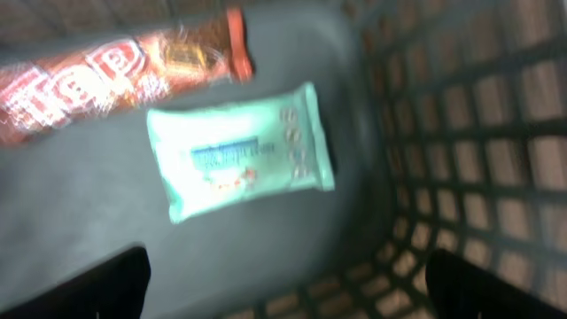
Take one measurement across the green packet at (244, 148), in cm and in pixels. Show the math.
Actual size ≈ 12.9 cm
Edges: (160, 167), (324, 132)
Size in pixels = sqrt((324 - 160)^2 + (167 - 132)^2) = 168 px
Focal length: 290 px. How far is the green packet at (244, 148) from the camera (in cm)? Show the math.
Distance from the camera = focal length * actual size / size in pixels = 290 * 12.9 / 168 = 22.3 cm
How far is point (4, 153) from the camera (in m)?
0.20
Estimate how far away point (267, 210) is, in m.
0.24
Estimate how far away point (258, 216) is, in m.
0.24
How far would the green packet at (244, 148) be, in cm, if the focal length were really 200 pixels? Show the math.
Distance from the camera = focal length * actual size / size in pixels = 200 * 12.9 / 168 = 15.4 cm
